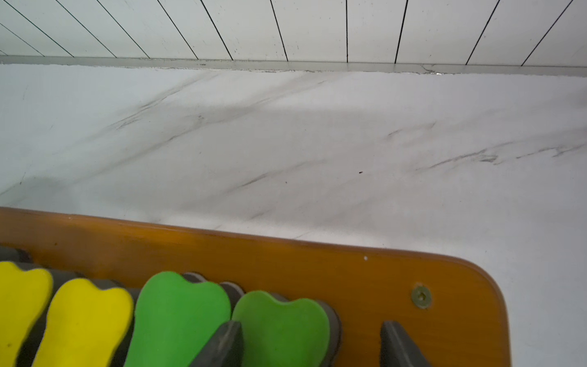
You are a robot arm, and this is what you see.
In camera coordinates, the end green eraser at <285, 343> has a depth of 9 centimeters.
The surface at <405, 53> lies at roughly 32 centimeters from the camera.
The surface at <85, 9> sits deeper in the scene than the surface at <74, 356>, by 24 centimeters.
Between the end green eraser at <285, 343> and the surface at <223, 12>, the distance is 33 centimeters.
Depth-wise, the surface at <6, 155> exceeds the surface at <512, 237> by 16 centimeters.
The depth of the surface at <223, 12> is 31 centimeters.
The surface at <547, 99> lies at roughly 26 centimeters from the camera.
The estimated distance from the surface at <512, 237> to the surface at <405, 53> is 21 centimeters.
